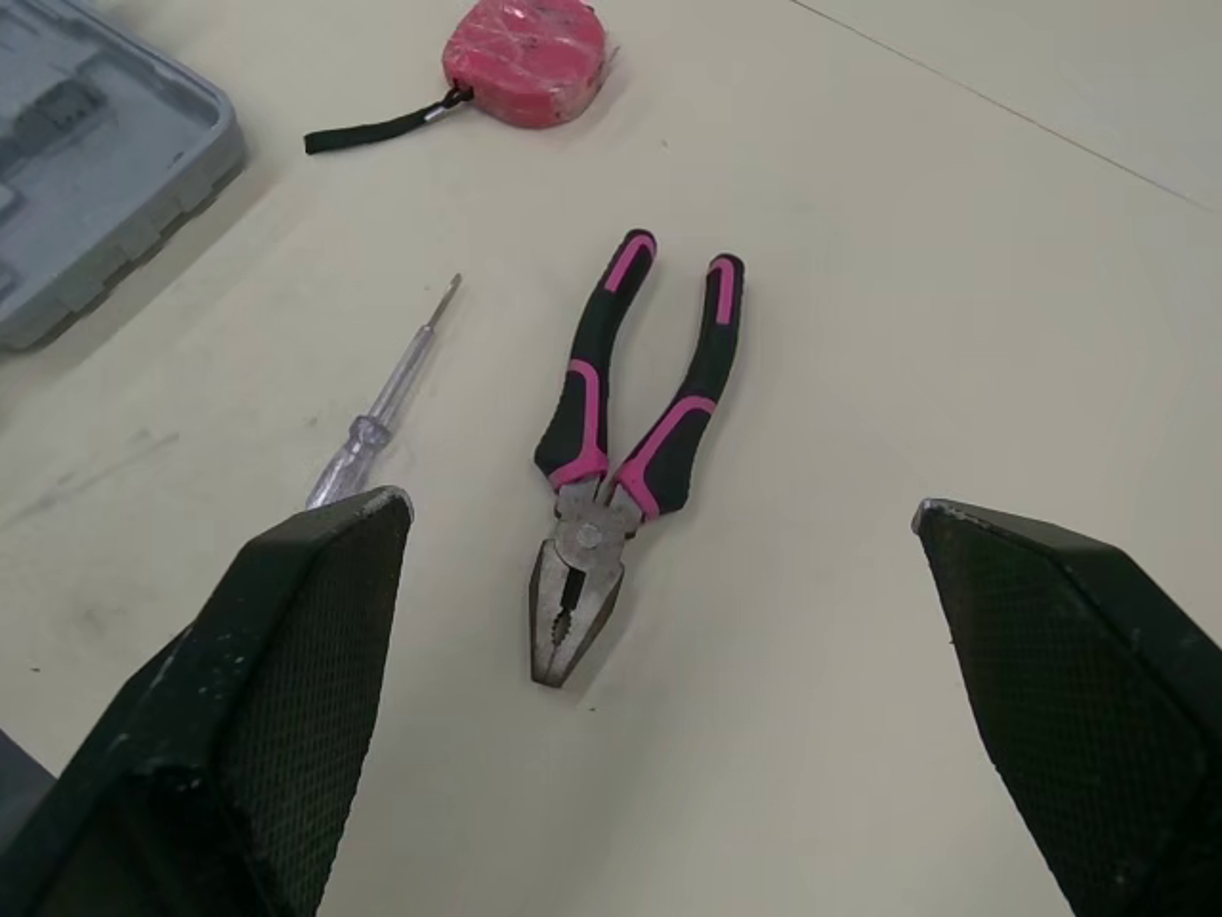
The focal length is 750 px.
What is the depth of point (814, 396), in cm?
25.1
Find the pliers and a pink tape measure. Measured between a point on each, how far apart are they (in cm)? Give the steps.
Pliers: at (579, 572), depth ≈ 21.7 cm
Pink tape measure: at (524, 58), depth ≈ 28.3 cm
Difference across the image ≈ 18.8 cm
Depth difference = 28.3 − 21.7 = 6.6 cm
Straight-line distance = √(difference across the image² + depth difference²) = √(18.8² + 6.6²) = 19.9 cm
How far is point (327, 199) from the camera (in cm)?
27.2
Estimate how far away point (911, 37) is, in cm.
31.4
